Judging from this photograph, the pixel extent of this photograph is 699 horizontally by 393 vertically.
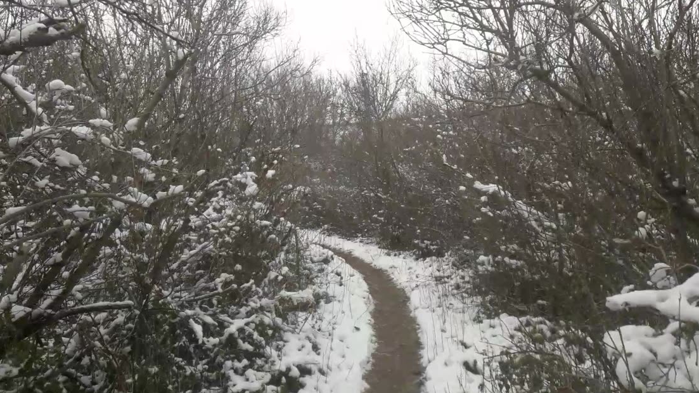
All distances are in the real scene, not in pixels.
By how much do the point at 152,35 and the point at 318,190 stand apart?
604 inches

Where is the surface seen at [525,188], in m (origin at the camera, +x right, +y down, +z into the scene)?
(2.50, -0.11, 6.61)

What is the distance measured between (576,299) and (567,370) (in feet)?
6.25

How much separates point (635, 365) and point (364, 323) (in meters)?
5.40

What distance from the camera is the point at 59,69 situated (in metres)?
5.09

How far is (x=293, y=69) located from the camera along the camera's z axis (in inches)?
419

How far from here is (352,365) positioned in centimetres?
592

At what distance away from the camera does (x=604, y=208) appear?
4.76 metres

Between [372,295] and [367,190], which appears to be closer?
[372,295]

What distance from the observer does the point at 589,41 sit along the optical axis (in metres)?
4.96

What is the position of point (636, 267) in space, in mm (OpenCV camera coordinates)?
(2621, 650, 4283)

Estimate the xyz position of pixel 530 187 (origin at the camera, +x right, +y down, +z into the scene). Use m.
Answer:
(2.55, -0.13, 6.59)

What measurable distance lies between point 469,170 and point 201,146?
5.22m

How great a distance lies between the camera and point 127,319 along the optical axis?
15.0 feet

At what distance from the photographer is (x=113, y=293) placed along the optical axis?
15.2ft

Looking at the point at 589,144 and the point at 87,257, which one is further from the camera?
the point at 589,144

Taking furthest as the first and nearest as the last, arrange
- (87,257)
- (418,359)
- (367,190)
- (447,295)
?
(367,190), (447,295), (418,359), (87,257)

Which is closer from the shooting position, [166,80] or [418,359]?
[166,80]

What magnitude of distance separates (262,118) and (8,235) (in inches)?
246

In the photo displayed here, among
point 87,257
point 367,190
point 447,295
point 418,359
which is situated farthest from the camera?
point 367,190

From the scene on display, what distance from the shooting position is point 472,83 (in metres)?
6.23

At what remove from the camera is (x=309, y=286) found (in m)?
8.45

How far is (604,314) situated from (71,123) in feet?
15.4
